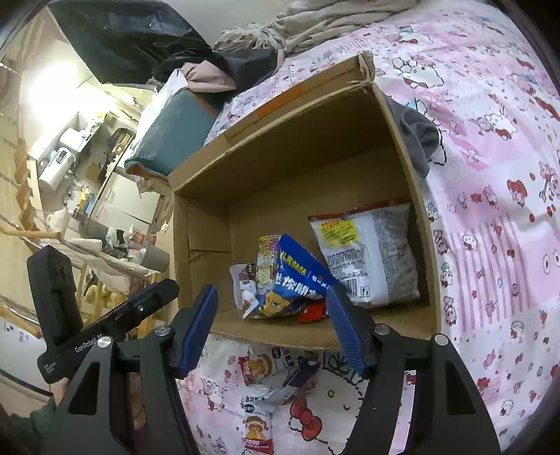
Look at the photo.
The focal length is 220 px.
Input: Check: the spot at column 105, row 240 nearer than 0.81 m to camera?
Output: No.
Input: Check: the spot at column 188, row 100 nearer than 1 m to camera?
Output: Yes.
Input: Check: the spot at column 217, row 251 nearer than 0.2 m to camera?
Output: No.
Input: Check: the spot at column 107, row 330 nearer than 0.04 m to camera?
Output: No.
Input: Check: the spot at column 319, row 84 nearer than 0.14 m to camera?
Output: No.
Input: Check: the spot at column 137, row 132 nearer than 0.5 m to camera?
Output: No.
